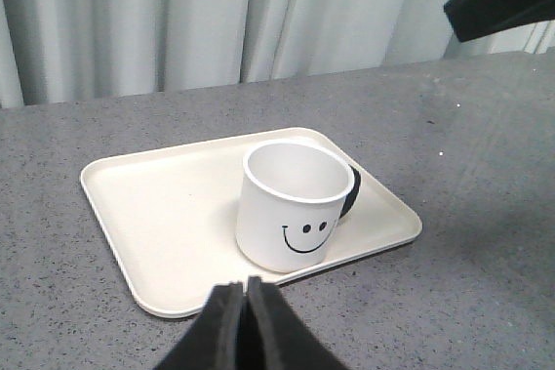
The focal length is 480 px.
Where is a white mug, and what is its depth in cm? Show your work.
Location: (299, 186)
Edge pixels: (285, 271), (306, 142)
Size in pixels = √((306 − 285)² + (271 − 142)²) = 131 px
Physical size ≈ 11.7 cm
Distance = focal length × physical size ÷ size in pixels = 480 × 11.7 ÷ 131 = 42.9 cm
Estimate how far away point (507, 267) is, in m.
0.47
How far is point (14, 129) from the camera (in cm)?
54.6
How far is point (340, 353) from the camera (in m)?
0.37
